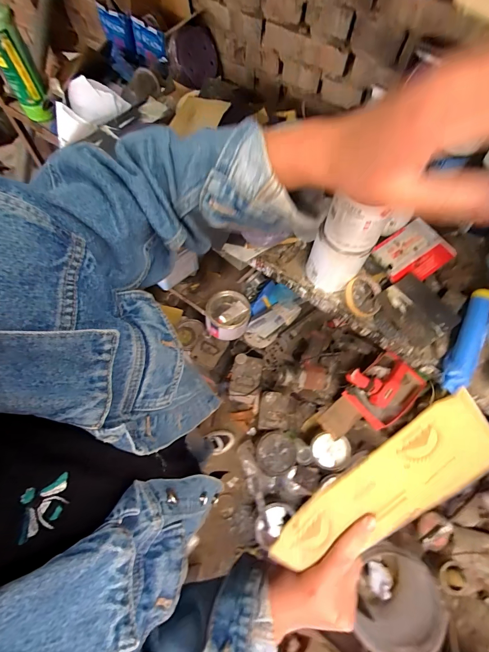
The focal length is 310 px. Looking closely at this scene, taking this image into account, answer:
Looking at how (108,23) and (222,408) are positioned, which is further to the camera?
(222,408)

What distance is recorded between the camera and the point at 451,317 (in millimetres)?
627

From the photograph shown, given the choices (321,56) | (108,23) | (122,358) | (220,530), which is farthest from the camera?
(220,530)

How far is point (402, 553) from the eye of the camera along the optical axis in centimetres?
100.2

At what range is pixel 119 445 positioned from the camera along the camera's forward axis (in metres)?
0.25

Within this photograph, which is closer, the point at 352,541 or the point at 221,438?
the point at 352,541

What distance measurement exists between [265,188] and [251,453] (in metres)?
1.27

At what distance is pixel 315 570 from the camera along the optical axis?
11.75 inches

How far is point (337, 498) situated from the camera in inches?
11.58

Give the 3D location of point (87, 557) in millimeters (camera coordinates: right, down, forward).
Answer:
(-97, 143, 191)

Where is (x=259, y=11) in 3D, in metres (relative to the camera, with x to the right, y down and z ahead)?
(0.039, -0.820, 0.805)

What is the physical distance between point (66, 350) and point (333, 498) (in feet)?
0.88

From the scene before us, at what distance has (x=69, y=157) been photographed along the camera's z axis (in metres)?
0.30

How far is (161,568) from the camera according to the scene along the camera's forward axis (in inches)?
10.56

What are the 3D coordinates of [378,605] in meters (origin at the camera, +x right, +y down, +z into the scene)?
(0.495, 1.030, 1.140)

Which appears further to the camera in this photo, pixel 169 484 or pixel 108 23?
pixel 108 23

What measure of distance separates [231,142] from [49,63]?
160.0cm

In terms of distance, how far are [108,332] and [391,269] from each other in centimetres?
63.5

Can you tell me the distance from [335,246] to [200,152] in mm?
335

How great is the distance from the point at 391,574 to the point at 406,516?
1.25 meters

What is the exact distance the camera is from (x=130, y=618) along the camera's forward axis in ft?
0.67

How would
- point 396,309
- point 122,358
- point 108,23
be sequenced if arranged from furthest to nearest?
point 108,23, point 396,309, point 122,358

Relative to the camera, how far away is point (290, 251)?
69.0cm
